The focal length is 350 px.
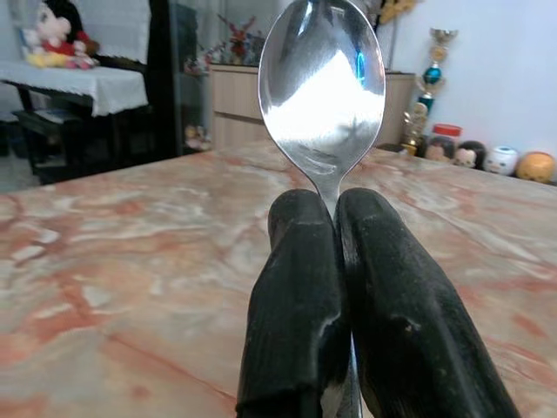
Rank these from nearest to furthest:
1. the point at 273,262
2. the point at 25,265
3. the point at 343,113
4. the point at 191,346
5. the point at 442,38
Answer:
1. the point at 273,262
2. the point at 343,113
3. the point at 191,346
4. the point at 25,265
5. the point at 442,38

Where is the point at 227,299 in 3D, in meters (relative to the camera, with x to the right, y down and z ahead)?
(-0.045, 0.085, 0.307)

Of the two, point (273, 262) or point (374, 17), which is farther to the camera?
point (374, 17)

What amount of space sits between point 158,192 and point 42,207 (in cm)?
15.0

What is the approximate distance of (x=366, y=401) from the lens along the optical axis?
0.228 feet

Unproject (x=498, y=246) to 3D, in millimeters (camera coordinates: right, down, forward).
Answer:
(276, 55, 435)

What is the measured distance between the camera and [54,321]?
0.269 m

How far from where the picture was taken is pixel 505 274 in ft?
1.230

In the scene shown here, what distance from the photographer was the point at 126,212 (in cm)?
45.5

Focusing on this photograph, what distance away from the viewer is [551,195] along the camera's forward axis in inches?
25.27

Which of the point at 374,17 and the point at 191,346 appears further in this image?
the point at 374,17

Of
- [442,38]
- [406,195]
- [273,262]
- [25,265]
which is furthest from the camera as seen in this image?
[442,38]

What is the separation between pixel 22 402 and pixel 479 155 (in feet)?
4.637

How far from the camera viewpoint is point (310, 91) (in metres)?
0.111

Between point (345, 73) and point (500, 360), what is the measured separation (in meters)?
0.267

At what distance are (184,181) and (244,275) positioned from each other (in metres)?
0.285

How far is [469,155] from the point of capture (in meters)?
1.260

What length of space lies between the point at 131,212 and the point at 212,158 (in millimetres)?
280

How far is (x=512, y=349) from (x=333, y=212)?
27.0 cm

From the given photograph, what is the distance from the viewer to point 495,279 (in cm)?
36.5

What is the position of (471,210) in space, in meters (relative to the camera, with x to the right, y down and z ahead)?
(0.300, 0.012, 0.541)

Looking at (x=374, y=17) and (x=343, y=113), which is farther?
(x=374, y=17)

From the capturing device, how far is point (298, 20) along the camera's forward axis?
109mm
